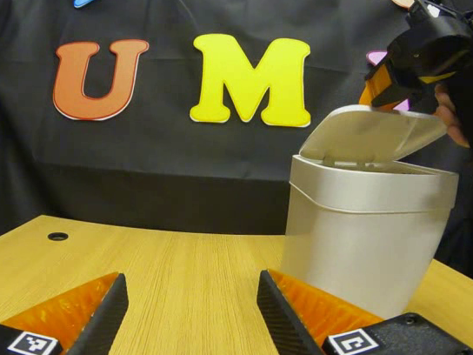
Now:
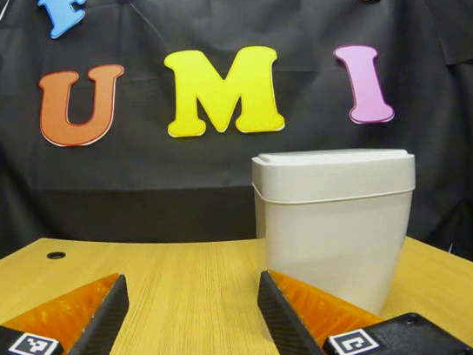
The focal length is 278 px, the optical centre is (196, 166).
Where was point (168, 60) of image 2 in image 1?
[197, 41]
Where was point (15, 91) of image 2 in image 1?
[29, 58]
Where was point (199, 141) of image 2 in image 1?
[221, 128]
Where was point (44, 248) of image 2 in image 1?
[45, 227]
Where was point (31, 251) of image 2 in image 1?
[31, 229]
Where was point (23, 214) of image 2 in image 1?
[25, 188]
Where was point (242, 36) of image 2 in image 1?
[276, 27]
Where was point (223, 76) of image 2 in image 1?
[254, 64]
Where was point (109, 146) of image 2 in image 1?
[125, 124]
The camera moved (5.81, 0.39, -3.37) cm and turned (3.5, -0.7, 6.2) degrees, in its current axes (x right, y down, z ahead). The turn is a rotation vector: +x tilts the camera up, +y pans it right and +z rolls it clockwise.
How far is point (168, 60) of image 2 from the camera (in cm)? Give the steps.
Match in image 1: (197, 41)
Lens distortion: too large to triangulate
Estimated depth ~ 78.5 cm
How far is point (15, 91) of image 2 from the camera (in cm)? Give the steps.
Match in image 1: (29, 58)
Lens distortion: too large to triangulate
Estimated depth ~ 75.9 cm
